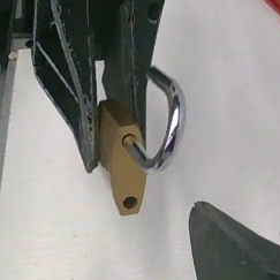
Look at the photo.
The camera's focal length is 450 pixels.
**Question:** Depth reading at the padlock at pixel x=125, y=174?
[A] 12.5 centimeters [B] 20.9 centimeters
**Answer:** [B]

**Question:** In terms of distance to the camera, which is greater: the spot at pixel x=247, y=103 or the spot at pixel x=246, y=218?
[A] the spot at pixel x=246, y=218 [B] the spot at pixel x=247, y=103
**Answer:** [B]

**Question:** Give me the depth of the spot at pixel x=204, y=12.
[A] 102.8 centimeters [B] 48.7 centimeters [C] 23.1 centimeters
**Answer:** [B]

